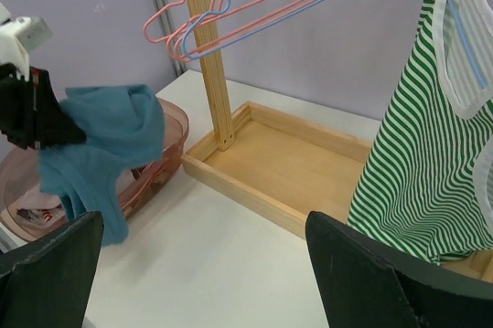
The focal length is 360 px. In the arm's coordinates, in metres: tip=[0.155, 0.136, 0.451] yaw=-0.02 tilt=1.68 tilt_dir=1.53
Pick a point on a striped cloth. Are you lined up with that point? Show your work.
Striped cloth: at (424, 199)
Spot straight below the gripper: below the image
Error right in the image ≈ 0.220 m
Error up in the image ≈ 0.193 m
Image right, in the arm's axes = (cos(yaw), sin(yaw)) = (cos(-0.02), sin(-0.02)) = (1.000, -0.020)
Image up, in the arm's axes = (-sin(yaw), cos(yaw)) = (0.020, 1.000)
Move = error right × image right + error up × image up = 0.220 × (1.000, -0.020) + 0.193 × (0.020, 1.000) = (0.224, 0.189) m
Goal = tip + move = (0.155, 0.136) + (0.224, 0.189) = (0.379, 0.325) m
Length of the move = √(0.224² + 0.189²) = 0.293 m
Lined up (within 0.02 m)? 0.293 ≥ 0.02, so no
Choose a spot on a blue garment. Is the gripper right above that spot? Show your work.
Blue garment: at (122, 118)
Spot straight below the gripper: below the image
Error right in the image ≈ -0.156 m
Error up in the image ≈ 0.338 m
Image right, in the arm's axes = (cos(yaw), sin(yaw)) = (cos(-0.02), sin(-0.02)) = (1.000, -0.020)
Image up, in the arm's axes = (-sin(yaw), cos(yaw)) = (0.020, 1.000)
Move = error right × image right + error up × image up = -0.156 × (1.000, -0.020) + 0.338 × (0.020, 1.000) = (-0.149, 0.341) m
Goal = tip + move = (0.155, 0.136) + (-0.149, 0.341) = (0.006, 0.477) m
Length of the move = √((-0.149)² + 0.341²) = 0.372 m
Lined up (within 0.02 m)? 0.372 ≥ 0.02, so no
